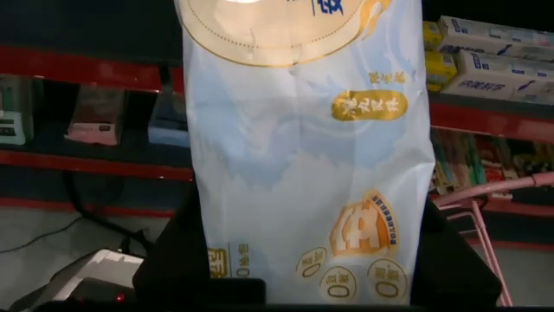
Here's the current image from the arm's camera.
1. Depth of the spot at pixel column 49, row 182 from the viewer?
104.8 cm
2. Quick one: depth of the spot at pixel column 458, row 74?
43.3 cm
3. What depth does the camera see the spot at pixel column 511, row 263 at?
126.0 cm
